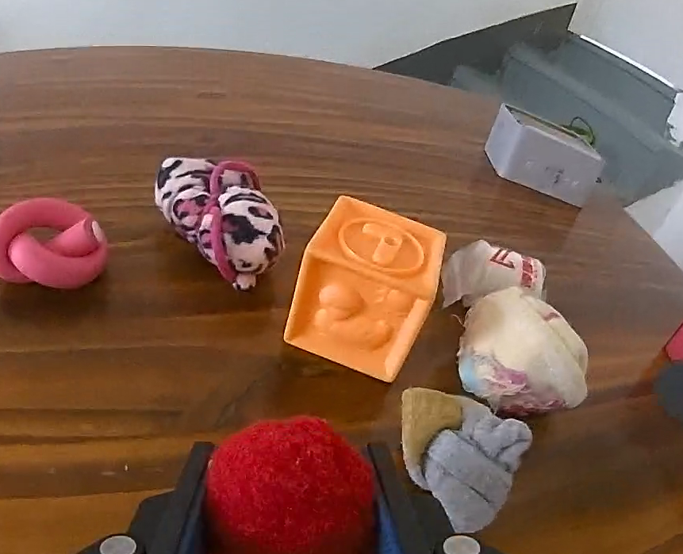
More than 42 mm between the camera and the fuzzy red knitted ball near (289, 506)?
Yes
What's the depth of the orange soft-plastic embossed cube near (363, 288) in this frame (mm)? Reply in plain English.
193 mm, roughly.
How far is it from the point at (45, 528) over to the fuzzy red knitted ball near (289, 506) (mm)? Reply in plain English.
About 102 mm.
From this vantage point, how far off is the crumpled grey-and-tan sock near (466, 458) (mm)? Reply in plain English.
The camera is 154 mm from the crumpled grey-and-tan sock near (466, 458).
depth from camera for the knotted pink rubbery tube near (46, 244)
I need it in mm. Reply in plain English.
Estimated at 200 mm.
